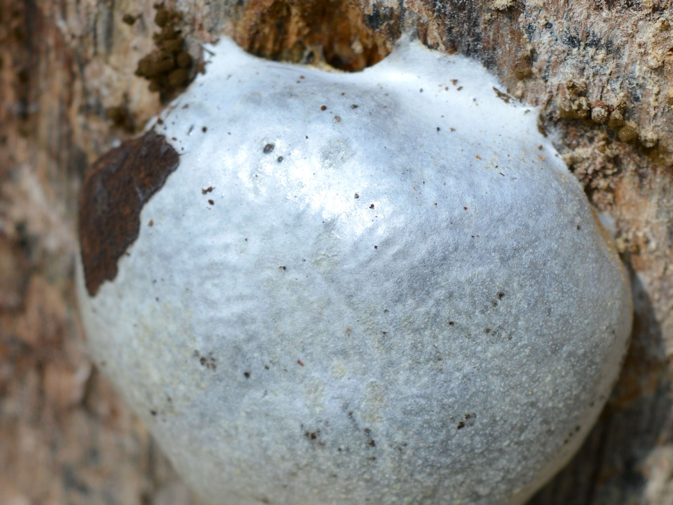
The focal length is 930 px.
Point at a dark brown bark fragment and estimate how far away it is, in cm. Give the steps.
Position in the image: (119, 202)
Edge pixels: (86, 288), (153, 131)
Size in pixels = √((153 - 86)² + (288 - 131)²) = 171 px
True size ≈ 1.5 cm
Distance from the camera = focal length × true size / size in pixels = 930 × 1.5 / 171 = 8.2 cm
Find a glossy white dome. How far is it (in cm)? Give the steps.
Position in the image: (351, 300)
Edge pixels: (96, 170), (593, 420)
Size in pixels = √((593 - 96)² + (420 - 170)²) = 556 px
True size ≈ 4.7 cm
Distance from the camera = focal length × true size / size in pixels = 930 × 4.7 / 556 = 7.9 cm
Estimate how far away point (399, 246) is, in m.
0.074
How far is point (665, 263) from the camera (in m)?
0.087
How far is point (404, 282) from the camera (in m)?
0.075
